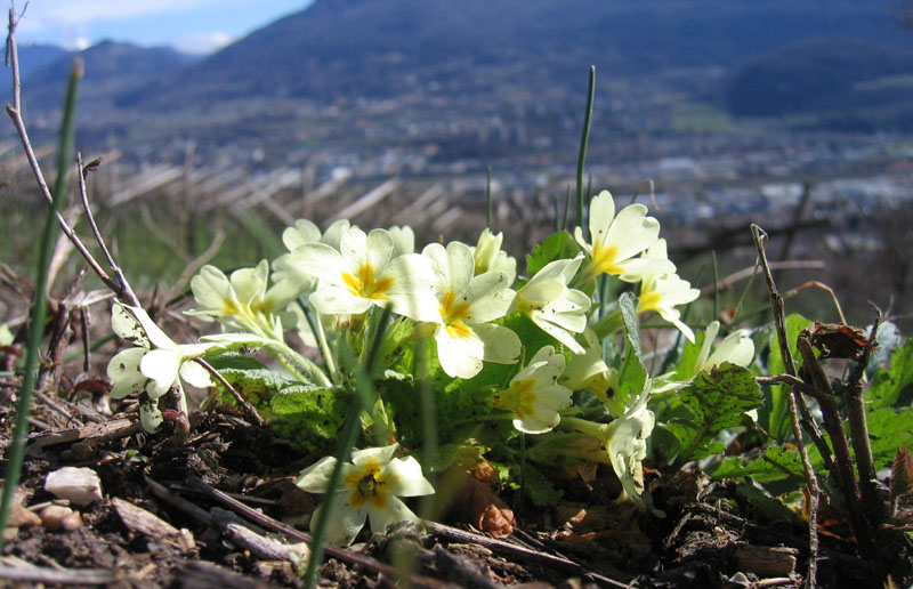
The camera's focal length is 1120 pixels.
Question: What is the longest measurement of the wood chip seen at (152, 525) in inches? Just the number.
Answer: 0.9

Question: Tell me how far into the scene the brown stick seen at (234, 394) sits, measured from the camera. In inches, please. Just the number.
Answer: 11.5

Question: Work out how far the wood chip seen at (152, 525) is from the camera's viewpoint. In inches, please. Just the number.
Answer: 10.4

